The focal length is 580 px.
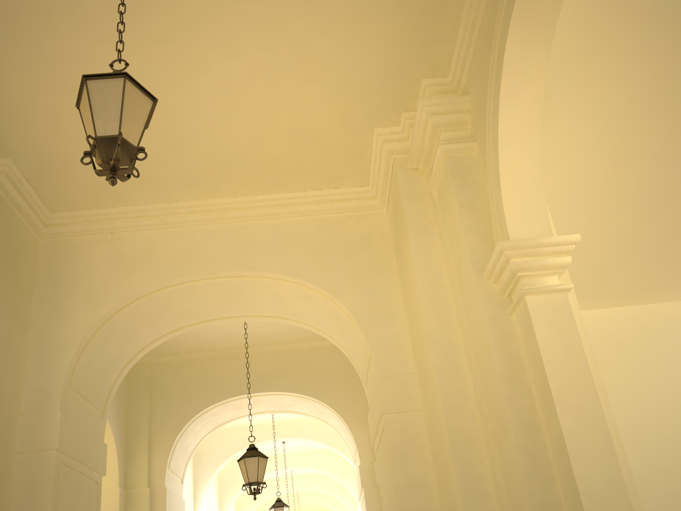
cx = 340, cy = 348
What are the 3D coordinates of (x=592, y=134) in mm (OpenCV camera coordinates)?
(3173, -2694, 7322)

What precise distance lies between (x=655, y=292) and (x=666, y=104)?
5677 mm

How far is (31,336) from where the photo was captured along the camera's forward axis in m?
6.88

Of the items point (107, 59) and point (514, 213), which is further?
point (107, 59)

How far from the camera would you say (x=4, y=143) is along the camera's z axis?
6.25 m

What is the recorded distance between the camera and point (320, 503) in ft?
88.3

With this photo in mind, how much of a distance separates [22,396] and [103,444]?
4.57ft

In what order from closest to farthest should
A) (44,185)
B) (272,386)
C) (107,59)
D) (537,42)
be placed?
(537,42)
(107,59)
(44,185)
(272,386)

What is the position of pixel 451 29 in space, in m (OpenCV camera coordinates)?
(1.07, -3.07, 5.61)

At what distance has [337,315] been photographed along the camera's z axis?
24.6 ft

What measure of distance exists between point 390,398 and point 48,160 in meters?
4.68

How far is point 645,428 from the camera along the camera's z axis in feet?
36.7

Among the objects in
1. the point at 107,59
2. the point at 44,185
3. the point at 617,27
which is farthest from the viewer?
the point at 44,185

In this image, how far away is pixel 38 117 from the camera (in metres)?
5.99

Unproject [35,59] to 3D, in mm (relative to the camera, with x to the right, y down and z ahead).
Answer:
(-2823, -2674, 5392)

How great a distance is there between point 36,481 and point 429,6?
616 centimetres

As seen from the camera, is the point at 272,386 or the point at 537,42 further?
the point at 272,386

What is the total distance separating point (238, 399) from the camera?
11523 mm

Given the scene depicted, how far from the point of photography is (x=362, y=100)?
6280 mm

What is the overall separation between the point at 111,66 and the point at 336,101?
299cm

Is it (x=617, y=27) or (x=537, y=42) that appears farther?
(x=617, y=27)

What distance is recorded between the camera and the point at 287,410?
12.4m

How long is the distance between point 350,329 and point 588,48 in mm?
4044
